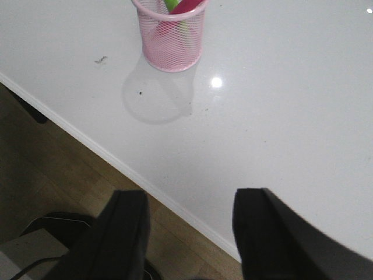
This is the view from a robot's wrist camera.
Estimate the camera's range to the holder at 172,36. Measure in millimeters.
322mm
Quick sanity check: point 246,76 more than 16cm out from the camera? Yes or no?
Yes
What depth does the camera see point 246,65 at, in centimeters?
39.2cm
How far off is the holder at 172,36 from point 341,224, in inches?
10.9in
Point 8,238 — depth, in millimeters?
1036mm
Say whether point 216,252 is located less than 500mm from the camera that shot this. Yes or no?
No
